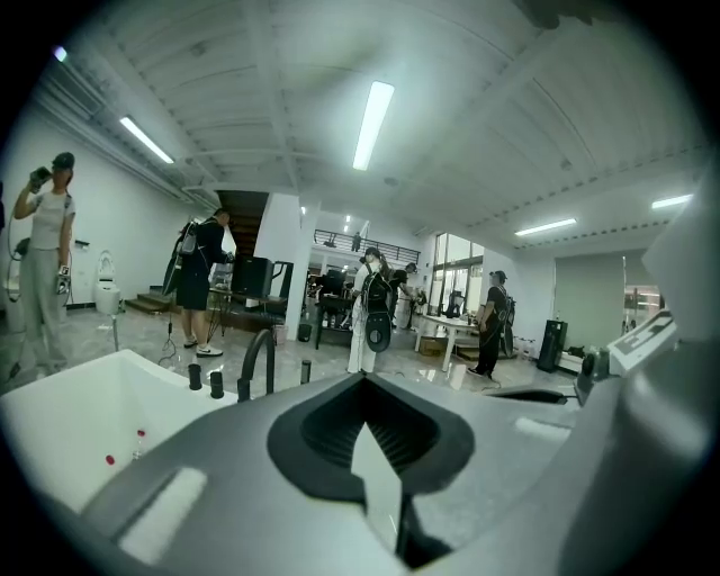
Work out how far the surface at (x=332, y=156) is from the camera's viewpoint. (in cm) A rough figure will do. 207 cm
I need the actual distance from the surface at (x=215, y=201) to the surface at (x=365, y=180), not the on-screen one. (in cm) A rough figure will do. 365 cm
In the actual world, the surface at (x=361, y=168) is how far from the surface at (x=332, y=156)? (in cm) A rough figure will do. 62 cm
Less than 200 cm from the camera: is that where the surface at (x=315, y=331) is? no
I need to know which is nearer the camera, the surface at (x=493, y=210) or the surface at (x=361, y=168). the surface at (x=361, y=168)
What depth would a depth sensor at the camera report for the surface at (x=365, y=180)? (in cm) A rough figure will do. 257 cm
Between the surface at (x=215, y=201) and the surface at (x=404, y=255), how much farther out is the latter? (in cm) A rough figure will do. 238 cm
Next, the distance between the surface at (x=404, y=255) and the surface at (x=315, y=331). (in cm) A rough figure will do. 383 cm
